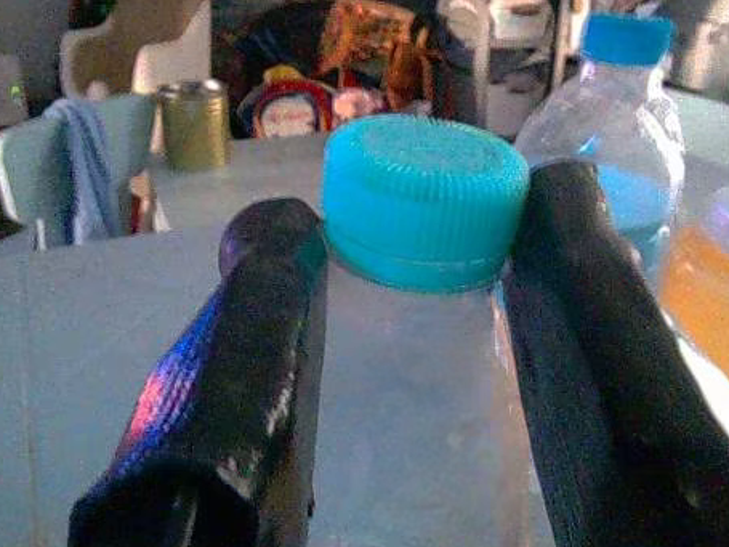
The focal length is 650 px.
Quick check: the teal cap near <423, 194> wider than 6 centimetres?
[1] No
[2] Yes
1

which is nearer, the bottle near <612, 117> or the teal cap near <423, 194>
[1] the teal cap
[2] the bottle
1

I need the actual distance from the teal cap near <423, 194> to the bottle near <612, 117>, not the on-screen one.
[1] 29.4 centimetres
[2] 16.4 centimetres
2

